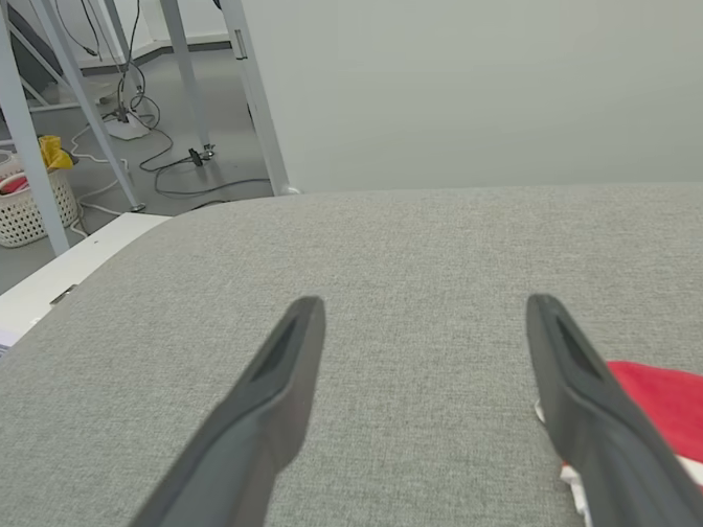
Q1. Need depth of the basket seen at column 9, row 207 from the camera. Roughly is fine. Don't use digits.
A1. One thousand three hundred eleven millimetres

Q2. How far into the scene is the point at column 80, row 164, counting from the camera? Roughly is fine. Don't use digits.
A2. One thousand seven hundred ninety-seven millimetres

Q3. depth check: the point at column 467, row 95 vs the point at column 657, row 233, which is farther
A3. The point at column 467, row 95

Q4. At what distance from the camera does the point at column 77, row 468 appear? Roughly is fine. Don't use digits.
A4. Two hundred fifty-two millimetres

